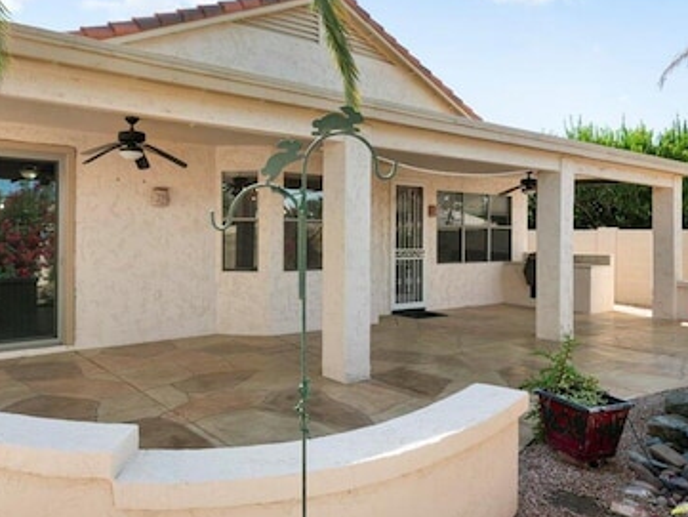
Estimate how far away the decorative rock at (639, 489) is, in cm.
423.6
